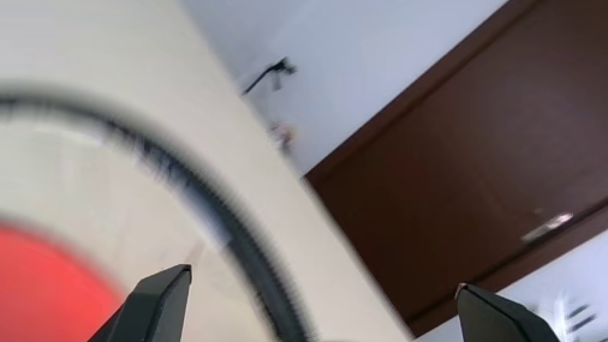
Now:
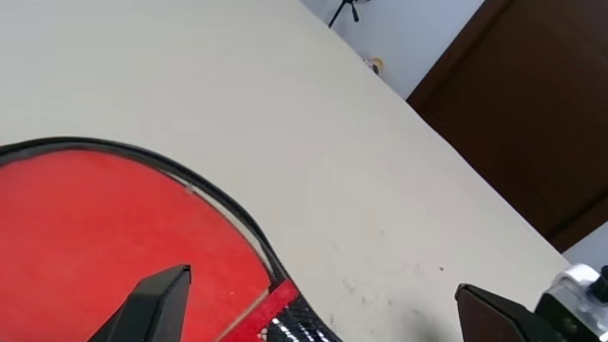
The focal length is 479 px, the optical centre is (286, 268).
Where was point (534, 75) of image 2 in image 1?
[420, 175]
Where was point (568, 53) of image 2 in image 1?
[449, 165]
